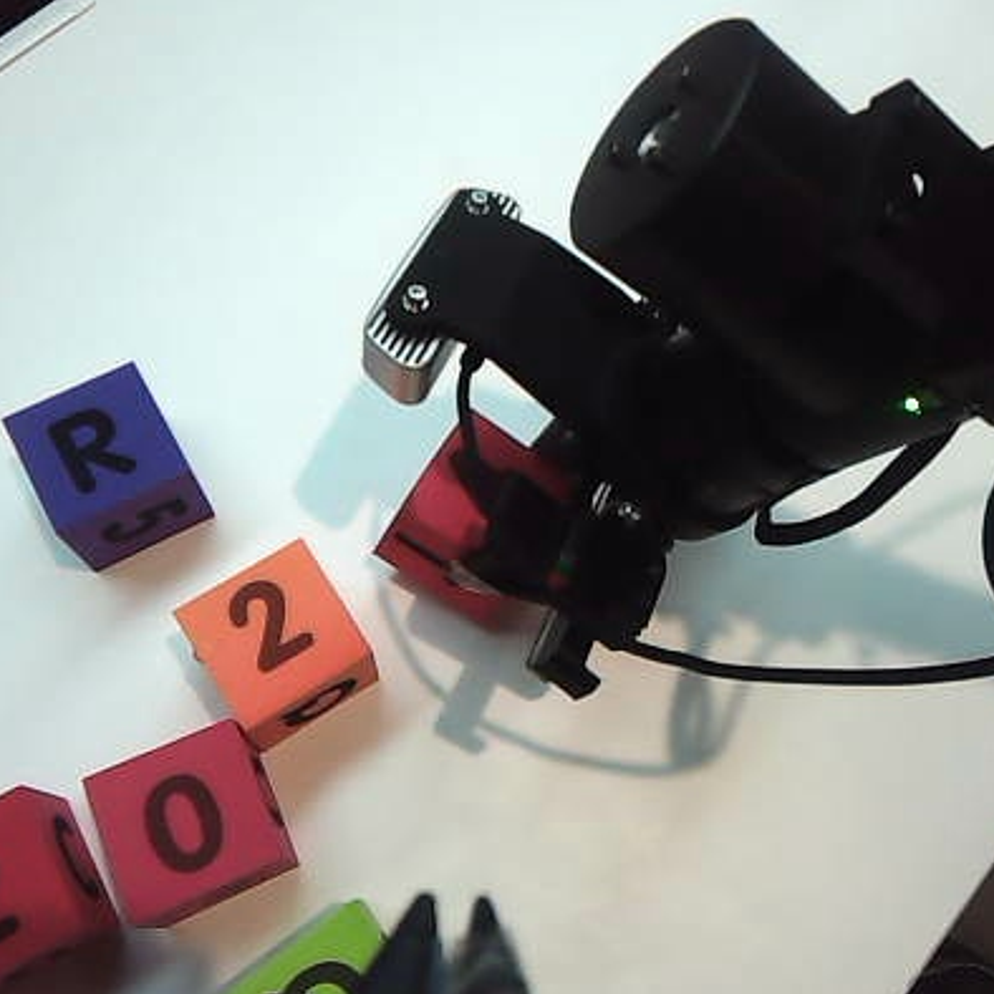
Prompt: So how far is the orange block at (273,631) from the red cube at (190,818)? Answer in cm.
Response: roughly 7 cm

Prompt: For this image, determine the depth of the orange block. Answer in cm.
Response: roughly 40 cm

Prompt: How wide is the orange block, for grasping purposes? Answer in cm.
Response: roughly 5 cm

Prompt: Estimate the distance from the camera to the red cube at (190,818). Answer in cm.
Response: roughly 38 cm

